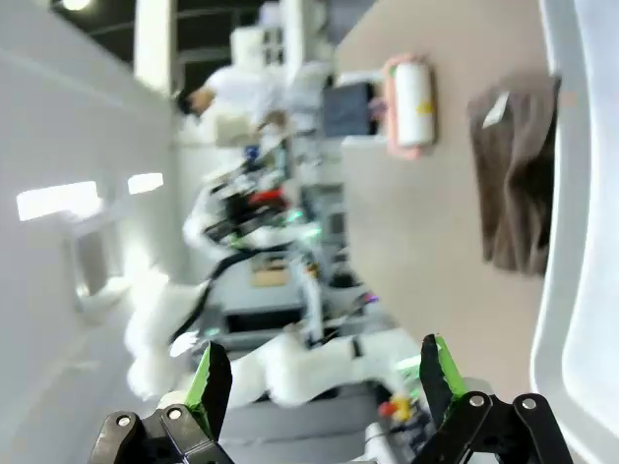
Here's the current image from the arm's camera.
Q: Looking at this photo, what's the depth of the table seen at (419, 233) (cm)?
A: Approximately 51.3 centimeters.
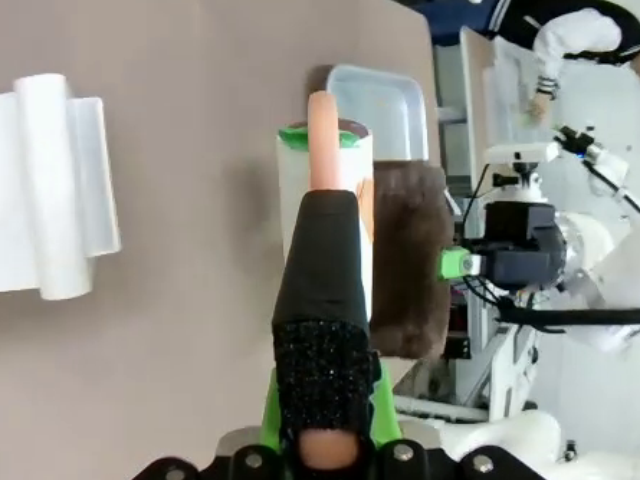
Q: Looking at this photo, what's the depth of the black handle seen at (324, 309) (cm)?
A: Approximately 10.2 centimeters.
